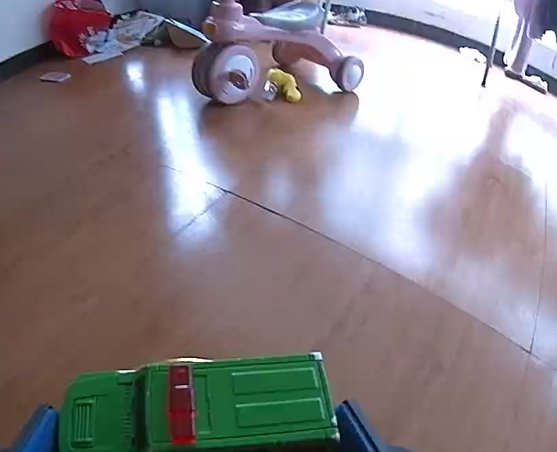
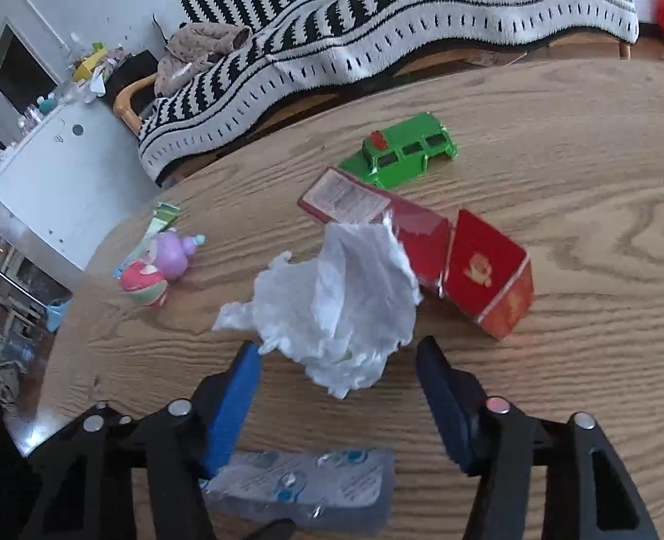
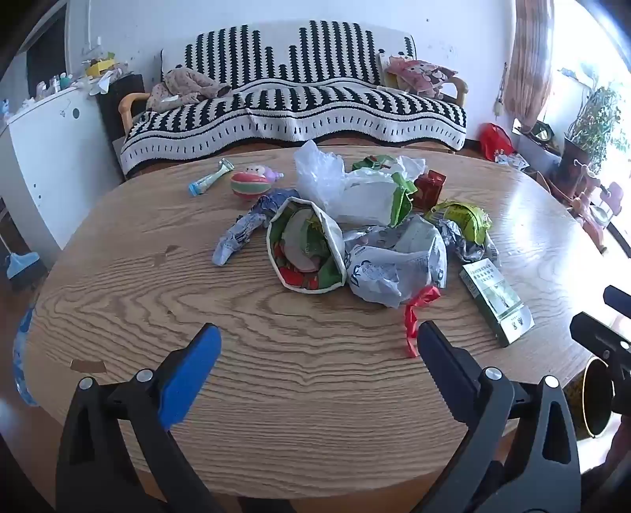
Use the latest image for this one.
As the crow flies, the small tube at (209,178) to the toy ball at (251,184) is 109 mm.
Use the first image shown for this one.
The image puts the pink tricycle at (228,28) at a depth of 1236 mm.
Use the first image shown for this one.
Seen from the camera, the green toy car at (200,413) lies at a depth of 92 mm.
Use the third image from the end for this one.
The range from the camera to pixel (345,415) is 100 mm.
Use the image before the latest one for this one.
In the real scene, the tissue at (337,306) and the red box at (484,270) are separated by 51 mm, point to point.
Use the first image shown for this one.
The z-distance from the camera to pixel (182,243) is 890 mm.
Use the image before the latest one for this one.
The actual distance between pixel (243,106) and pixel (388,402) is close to 835 mm.
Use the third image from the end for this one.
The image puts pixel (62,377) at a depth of 616 mm.
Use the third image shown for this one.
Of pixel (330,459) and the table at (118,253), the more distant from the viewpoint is the table at (118,253).
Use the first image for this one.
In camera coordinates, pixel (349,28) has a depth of 2506 mm.
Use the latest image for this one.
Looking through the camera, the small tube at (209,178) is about 360 mm away.
